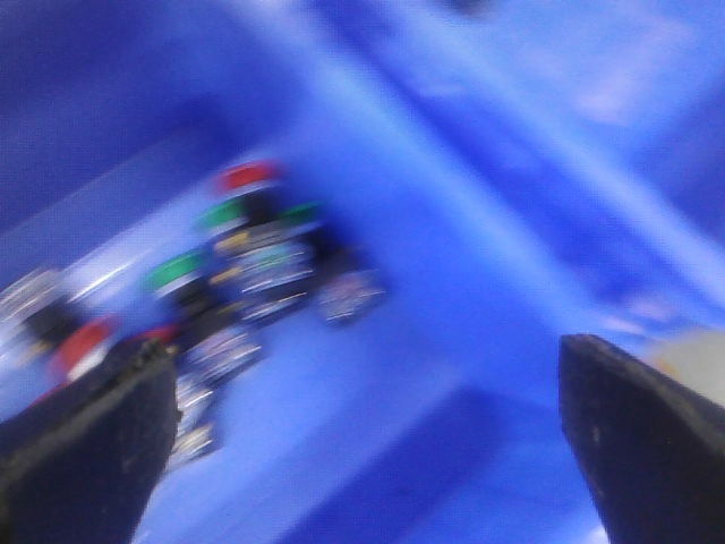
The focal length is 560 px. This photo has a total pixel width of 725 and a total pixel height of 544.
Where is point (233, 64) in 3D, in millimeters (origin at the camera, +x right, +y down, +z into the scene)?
(-77, -111, 336)

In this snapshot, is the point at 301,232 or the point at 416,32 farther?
the point at 301,232

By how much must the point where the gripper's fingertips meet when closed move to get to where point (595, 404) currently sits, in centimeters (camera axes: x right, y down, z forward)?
(4.0, -0.7, -2.1)

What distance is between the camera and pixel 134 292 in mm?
348

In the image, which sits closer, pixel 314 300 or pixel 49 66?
pixel 49 66

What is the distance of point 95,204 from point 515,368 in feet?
0.91

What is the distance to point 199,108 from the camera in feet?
1.24

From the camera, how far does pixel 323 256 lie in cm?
33.2

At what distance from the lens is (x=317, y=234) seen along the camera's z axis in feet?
1.10

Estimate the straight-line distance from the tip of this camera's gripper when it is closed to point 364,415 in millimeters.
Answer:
221

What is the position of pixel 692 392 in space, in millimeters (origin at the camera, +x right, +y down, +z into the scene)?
(52, 23, 89)

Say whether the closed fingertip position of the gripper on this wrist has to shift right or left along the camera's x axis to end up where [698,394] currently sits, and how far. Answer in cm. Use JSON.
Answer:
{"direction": "right", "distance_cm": 5.2}

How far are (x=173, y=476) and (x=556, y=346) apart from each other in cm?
27.5

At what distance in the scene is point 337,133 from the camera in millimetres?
271

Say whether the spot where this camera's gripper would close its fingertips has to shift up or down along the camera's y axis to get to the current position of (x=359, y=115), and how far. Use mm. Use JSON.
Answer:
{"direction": "up", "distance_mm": 90}

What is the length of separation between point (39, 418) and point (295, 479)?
0.26 metres

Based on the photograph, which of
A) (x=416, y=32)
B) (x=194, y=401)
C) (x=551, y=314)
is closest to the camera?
(x=551, y=314)

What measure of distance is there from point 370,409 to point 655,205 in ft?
0.63

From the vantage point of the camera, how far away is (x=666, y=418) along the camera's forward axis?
8.0 centimetres

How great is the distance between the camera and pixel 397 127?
224 mm

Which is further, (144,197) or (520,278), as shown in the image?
(144,197)

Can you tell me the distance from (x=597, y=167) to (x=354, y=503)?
21.8 centimetres

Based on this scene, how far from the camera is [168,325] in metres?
0.33

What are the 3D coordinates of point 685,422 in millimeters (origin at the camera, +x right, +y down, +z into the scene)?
(45, 24, 79)

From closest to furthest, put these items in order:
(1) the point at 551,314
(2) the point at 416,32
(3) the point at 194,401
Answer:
(1) the point at 551,314 < (2) the point at 416,32 < (3) the point at 194,401

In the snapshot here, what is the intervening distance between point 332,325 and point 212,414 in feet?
0.28

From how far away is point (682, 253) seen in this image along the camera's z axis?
0.21 metres
